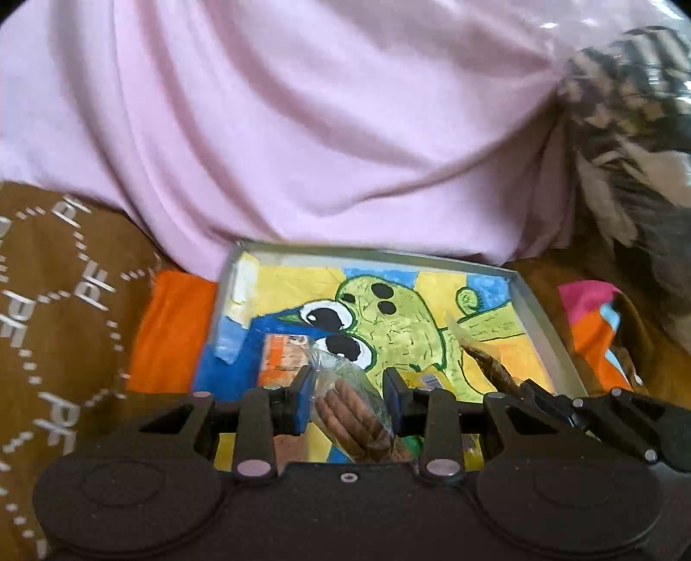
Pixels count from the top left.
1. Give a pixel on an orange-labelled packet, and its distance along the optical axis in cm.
x=280, y=353, 23 centimeters
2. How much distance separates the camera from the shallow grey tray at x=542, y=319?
The shallow grey tray at x=542, y=319 sits 34 centimeters from the camera.
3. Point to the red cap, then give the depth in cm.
I can't spot any red cap.
